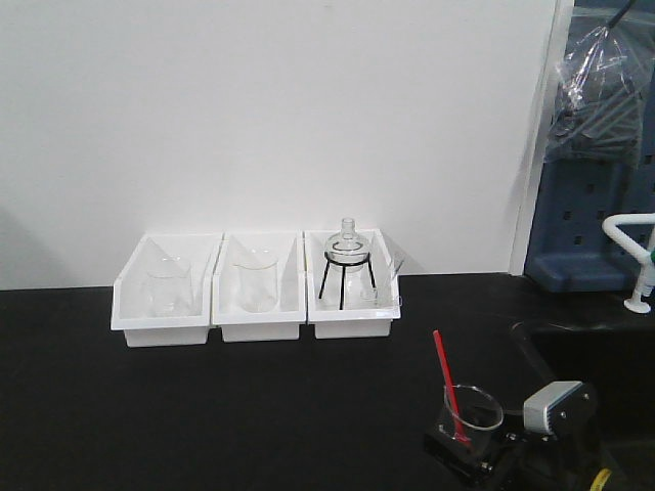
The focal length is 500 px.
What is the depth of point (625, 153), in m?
0.898
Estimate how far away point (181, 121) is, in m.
0.919
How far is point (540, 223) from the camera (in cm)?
102.1
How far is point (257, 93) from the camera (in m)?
0.903
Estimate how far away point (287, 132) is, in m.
0.936
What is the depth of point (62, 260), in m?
1.011
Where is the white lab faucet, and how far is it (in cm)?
(637, 304), 94.8 cm
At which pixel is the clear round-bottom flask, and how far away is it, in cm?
(346, 252), 89.8 cm
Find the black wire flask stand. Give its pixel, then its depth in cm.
(342, 278), 103.8 cm
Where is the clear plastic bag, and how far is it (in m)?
(599, 107), 0.880 m
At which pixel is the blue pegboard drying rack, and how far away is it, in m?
(571, 251), 1.054 m
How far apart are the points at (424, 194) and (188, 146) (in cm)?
46.2
